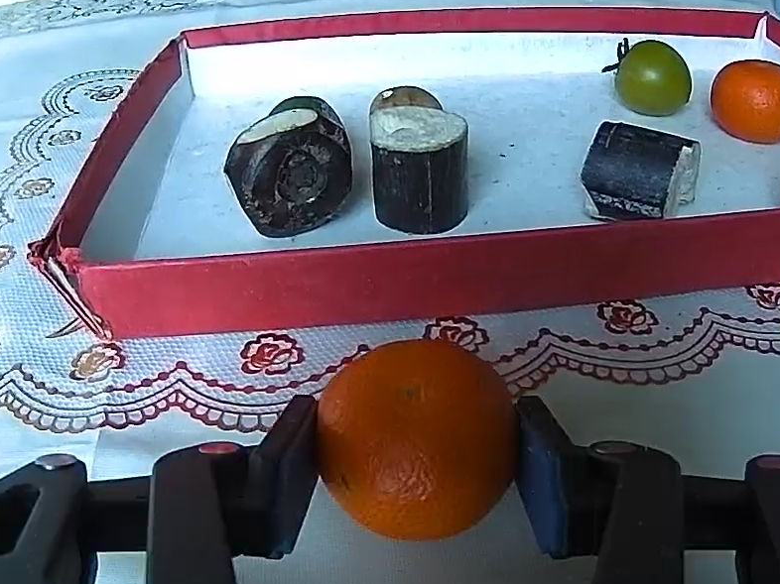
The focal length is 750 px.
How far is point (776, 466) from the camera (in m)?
0.090
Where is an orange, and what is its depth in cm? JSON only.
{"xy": [415, 417], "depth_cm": 13.2}
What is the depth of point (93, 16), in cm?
51.3
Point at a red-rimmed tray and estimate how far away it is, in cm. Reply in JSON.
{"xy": [200, 275], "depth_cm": 19.1}
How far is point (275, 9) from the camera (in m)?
0.478
